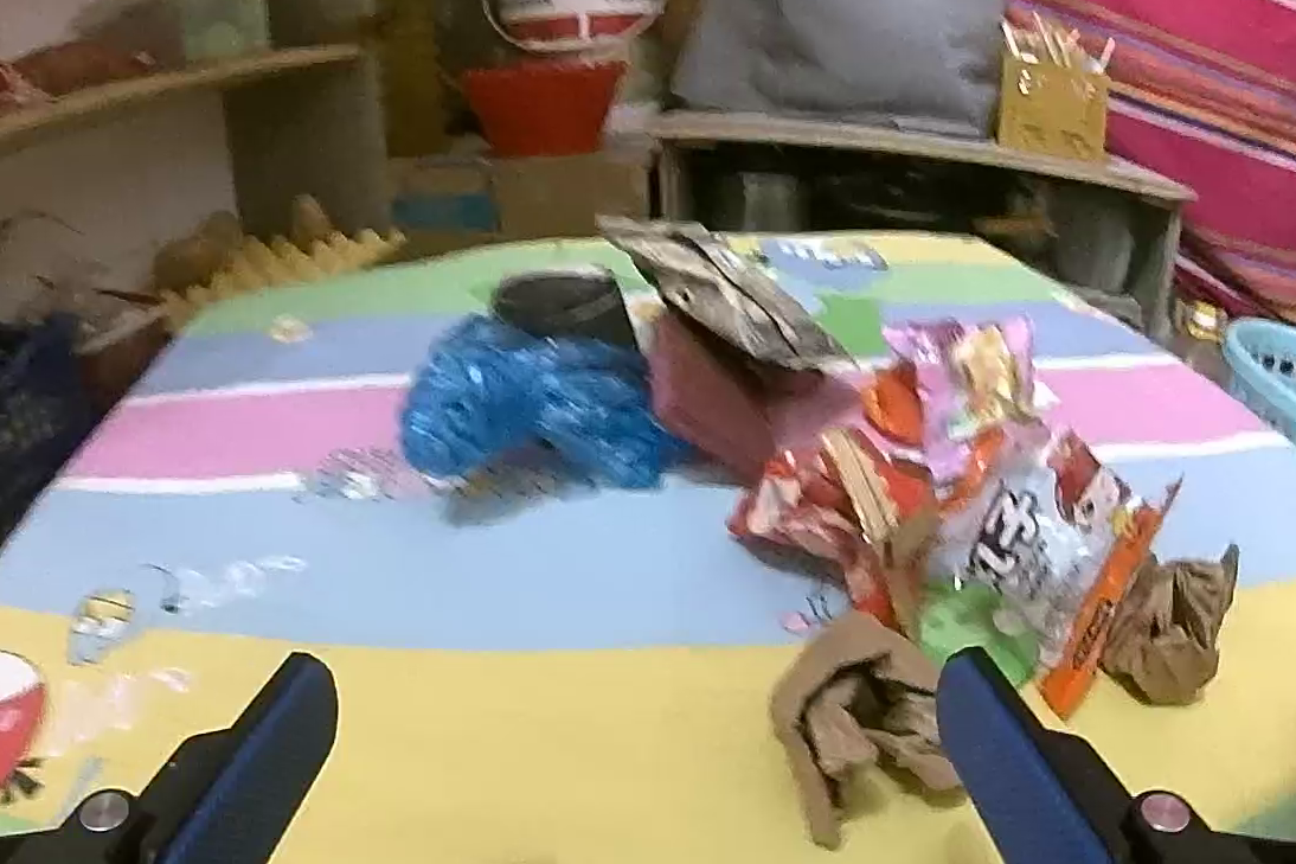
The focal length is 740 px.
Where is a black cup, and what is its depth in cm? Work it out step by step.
Position in the image: (563, 302)
Opposite edges: (493, 292), (627, 311)
Apparent size = sqrt((627 - 493)^2 + (311 - 292)^2) = 135 px
True size ≈ 6.1 cm
Distance from the camera = focal length * true size / apparent size = 740 * 6.1 / 135 = 33.4 cm
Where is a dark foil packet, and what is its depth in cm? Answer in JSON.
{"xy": [729, 288], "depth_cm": 30.9}
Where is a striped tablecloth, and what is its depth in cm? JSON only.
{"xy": [397, 733], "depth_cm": 19.8}
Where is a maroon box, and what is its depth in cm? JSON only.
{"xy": [711, 413], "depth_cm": 29.5}
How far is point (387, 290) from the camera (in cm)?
53.7
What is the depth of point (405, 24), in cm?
91.4
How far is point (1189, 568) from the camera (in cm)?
17.4
